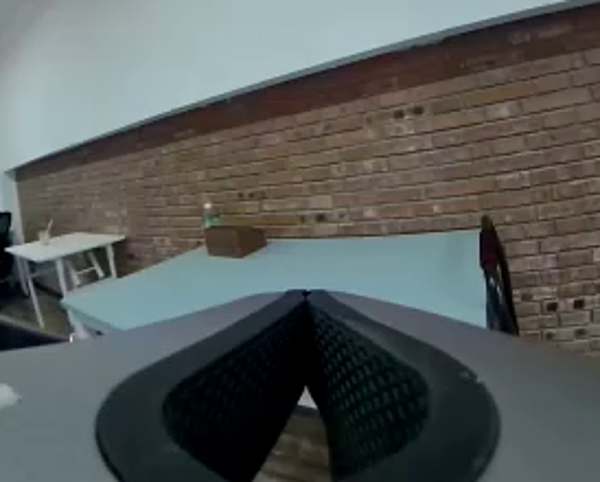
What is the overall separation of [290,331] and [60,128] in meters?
2.844

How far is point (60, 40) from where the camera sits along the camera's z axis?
190.8cm

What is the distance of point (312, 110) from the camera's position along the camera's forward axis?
4.028ft

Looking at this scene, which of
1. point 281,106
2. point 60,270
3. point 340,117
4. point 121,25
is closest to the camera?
point 340,117

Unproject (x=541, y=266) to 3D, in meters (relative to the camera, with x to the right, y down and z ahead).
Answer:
(0.808, 0.131, 1.005)

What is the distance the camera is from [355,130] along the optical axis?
117.0 centimetres

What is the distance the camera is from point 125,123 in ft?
5.430

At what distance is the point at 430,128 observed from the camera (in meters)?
1.040

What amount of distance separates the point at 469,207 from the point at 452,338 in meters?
1.121

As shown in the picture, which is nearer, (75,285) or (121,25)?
(121,25)

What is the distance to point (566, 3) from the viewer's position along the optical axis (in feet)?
2.022

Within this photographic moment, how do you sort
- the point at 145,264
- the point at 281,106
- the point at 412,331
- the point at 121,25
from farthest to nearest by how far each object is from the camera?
the point at 145,264, the point at 121,25, the point at 281,106, the point at 412,331

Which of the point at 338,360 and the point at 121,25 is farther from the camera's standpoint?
the point at 121,25

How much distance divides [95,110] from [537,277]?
96.11 inches

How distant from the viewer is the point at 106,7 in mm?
1540

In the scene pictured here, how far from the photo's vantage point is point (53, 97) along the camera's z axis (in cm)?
210.5

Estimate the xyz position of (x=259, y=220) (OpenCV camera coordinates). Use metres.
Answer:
(-0.183, -0.090, 1.510)

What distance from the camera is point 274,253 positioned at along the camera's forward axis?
129.6 cm

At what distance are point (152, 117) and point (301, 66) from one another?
35.79 inches

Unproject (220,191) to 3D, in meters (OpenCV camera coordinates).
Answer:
(-0.389, -0.227, 1.580)

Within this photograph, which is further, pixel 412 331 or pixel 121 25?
pixel 121 25

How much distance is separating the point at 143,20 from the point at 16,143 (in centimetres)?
255.8

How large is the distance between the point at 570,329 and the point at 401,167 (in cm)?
85.1
